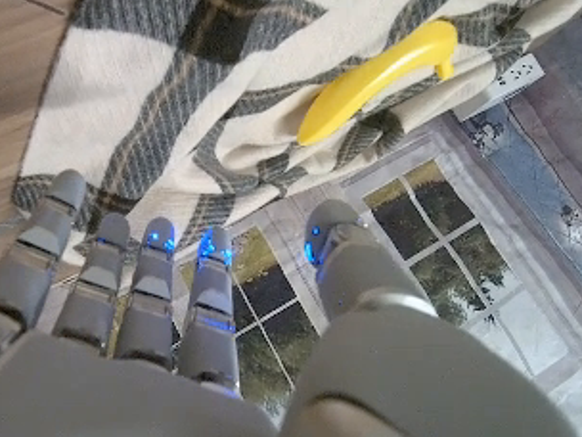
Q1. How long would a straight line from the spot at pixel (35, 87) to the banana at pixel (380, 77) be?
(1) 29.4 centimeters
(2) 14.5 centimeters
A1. (1) 29.4 centimeters

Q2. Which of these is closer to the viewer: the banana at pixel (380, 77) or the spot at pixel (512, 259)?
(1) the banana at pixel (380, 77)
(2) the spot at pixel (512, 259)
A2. (1) the banana at pixel (380, 77)

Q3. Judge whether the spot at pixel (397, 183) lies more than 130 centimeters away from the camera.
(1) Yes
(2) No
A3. (2) No

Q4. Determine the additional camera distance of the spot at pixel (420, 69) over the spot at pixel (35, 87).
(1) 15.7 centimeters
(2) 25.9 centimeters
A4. (2) 25.9 centimeters

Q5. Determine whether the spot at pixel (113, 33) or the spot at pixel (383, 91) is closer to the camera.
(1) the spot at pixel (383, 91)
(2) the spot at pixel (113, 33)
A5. (2) the spot at pixel (113, 33)

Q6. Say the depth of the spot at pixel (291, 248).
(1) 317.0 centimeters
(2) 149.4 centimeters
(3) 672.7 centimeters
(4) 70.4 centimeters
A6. (4) 70.4 centimeters

